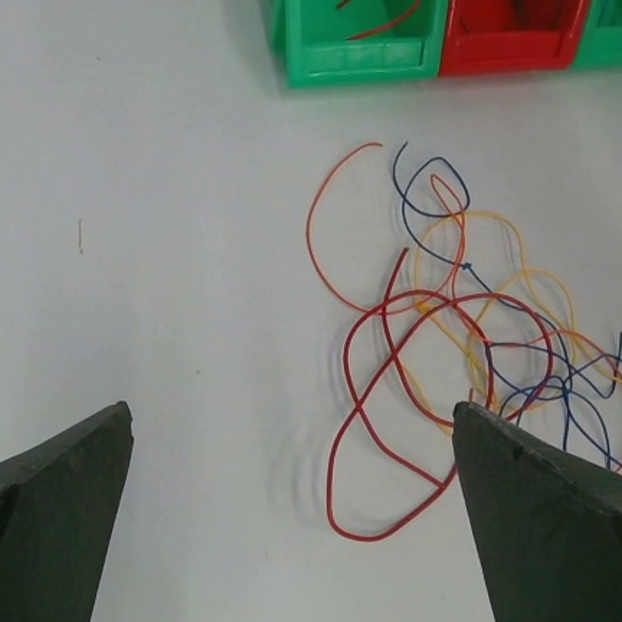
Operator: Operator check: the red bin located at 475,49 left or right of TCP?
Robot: right
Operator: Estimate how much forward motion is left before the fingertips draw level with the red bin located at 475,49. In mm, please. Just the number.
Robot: 370
